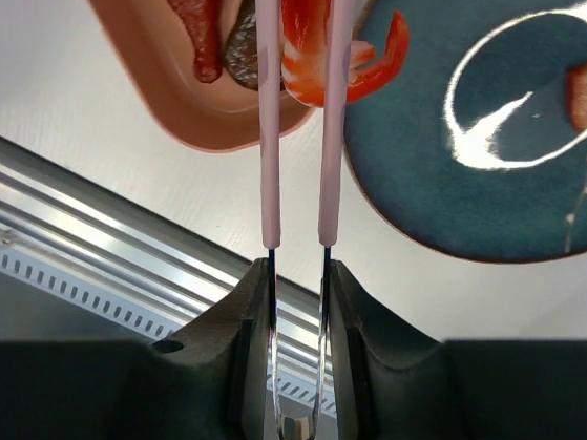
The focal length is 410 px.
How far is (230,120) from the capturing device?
0.839 feet

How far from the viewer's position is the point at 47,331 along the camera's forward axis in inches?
17.27

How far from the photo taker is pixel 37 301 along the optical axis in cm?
41.1

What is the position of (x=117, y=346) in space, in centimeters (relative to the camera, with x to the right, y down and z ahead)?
(-1.5, 1.1, 3.5)

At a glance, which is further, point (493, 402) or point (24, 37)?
point (24, 37)

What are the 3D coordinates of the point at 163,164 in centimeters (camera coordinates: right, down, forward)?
(-9.4, -4.0, 29.8)

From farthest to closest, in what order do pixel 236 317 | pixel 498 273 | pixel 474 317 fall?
pixel 474 317
pixel 498 273
pixel 236 317

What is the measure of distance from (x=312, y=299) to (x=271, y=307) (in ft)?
0.740

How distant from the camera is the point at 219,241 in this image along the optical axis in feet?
1.096

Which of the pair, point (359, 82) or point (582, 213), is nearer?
point (359, 82)

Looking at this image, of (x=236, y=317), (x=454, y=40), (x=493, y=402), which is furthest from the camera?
(x=454, y=40)

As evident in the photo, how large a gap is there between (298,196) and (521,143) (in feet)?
0.485

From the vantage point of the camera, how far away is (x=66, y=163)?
12.18 inches

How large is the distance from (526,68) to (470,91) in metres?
0.030

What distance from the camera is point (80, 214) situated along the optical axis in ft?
1.113

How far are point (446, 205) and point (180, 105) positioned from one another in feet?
0.587

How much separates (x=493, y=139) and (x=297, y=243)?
157 millimetres

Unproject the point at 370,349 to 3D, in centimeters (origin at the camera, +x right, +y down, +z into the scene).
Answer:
(1.3, 2.2, 7.0)

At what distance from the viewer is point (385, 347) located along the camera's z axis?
2.84 inches

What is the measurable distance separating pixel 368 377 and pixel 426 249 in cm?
26.5

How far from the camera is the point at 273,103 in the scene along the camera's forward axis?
12.0cm

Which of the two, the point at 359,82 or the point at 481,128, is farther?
the point at 481,128

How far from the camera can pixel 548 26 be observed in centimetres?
20.5
